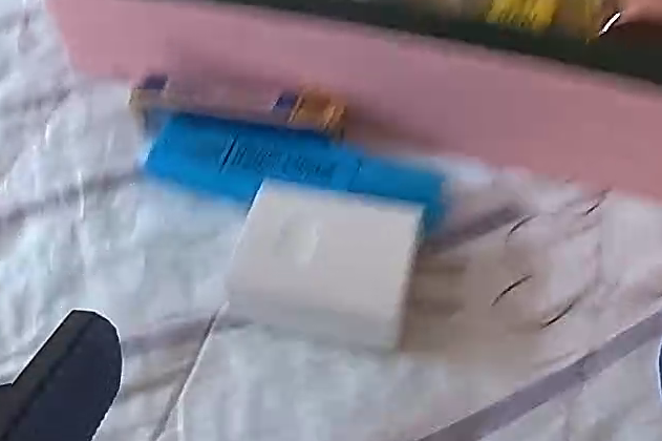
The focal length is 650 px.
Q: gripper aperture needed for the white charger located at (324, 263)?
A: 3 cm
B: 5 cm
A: B
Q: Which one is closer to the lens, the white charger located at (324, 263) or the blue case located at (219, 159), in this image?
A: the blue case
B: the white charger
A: B
